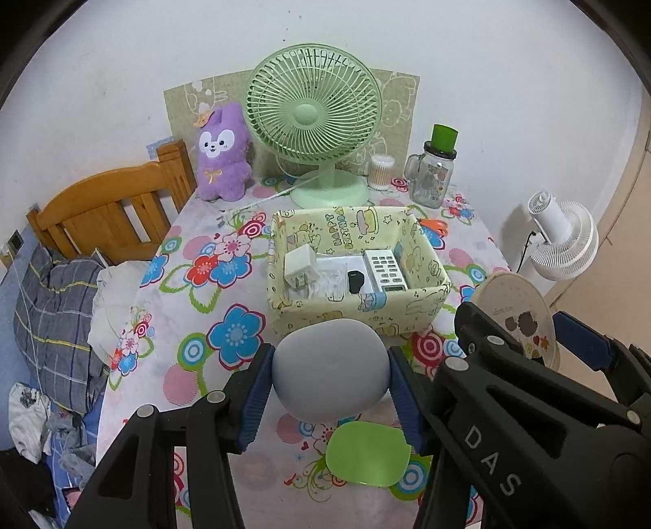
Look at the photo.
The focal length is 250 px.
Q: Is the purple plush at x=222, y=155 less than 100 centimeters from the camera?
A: Yes
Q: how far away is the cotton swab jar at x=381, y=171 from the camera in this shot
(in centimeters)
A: It's 51.0 centimeters away.
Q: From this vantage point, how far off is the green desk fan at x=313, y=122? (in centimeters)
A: The camera is 30.4 centimeters from the green desk fan at x=313, y=122.
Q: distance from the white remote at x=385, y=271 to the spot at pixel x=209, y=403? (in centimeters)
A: Best guess: 31.4 centimeters.
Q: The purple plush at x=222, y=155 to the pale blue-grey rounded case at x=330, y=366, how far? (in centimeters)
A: 51.0 centimeters
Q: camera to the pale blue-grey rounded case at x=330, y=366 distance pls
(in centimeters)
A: The depth is 10.0 centimeters.
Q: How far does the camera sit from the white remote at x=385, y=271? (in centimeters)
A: That's 35.1 centimeters.
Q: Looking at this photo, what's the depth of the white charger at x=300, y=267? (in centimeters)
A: Somewhere near 31.0 centimeters.
